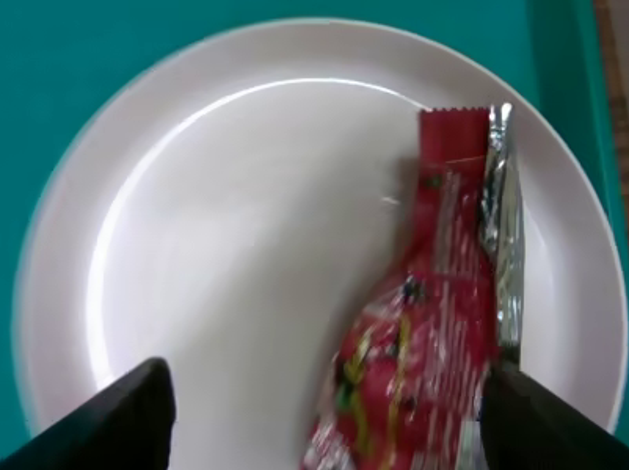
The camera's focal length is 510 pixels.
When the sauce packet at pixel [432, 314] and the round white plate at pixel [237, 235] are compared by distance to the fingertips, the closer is the sauce packet.
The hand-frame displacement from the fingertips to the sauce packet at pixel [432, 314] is 1.2 inches to the right, 0.9 inches down and 2.0 inches forward.
